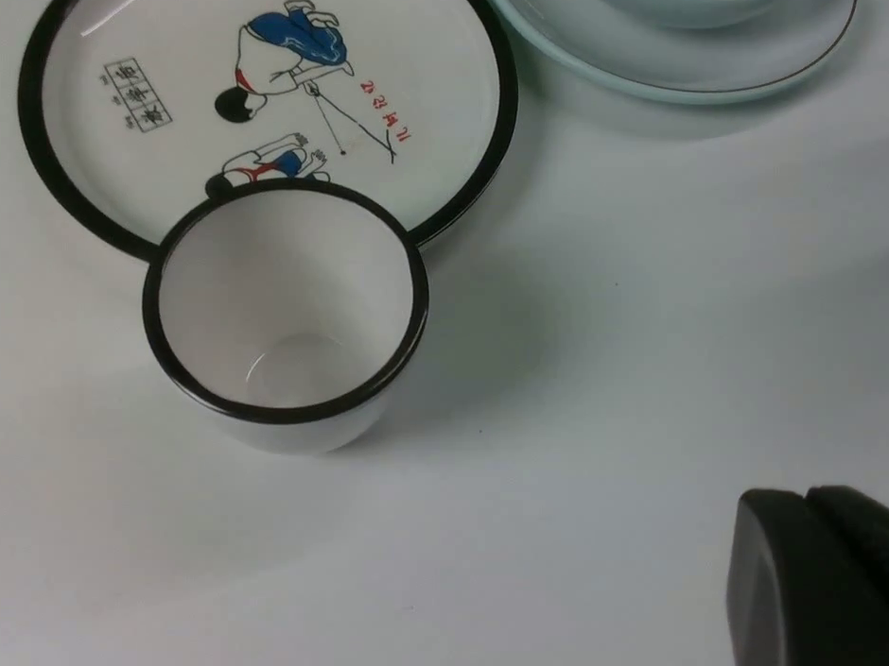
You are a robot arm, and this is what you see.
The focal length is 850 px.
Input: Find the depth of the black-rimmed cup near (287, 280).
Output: It's about 0.277 m away.
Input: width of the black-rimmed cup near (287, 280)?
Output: 0.075 m wide.
